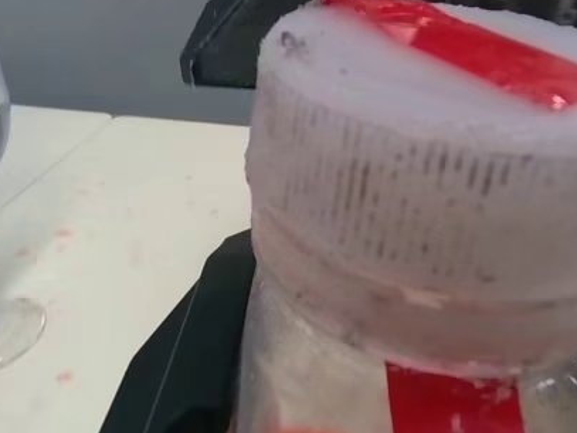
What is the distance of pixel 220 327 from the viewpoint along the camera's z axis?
0.225 ft

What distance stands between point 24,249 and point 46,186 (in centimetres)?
9.3

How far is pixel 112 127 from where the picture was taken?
59.0 cm

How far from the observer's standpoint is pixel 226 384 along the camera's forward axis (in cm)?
6.4

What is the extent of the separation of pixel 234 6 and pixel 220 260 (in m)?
0.06

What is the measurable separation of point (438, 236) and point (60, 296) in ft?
1.08

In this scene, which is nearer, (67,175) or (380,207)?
(380,207)

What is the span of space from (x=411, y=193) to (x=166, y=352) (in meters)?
0.03

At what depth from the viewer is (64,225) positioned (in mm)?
415

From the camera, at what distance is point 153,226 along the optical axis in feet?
1.37

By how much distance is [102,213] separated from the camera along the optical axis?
1.418ft

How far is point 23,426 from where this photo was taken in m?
0.27

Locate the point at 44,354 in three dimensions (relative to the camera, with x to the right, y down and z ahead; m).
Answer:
(-0.123, 0.070, 0.304)

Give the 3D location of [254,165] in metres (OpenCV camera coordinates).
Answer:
(-0.004, -0.006, 0.066)

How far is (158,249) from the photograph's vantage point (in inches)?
15.46

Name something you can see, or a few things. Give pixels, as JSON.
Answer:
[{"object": "bottle", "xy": [467, 271]}]
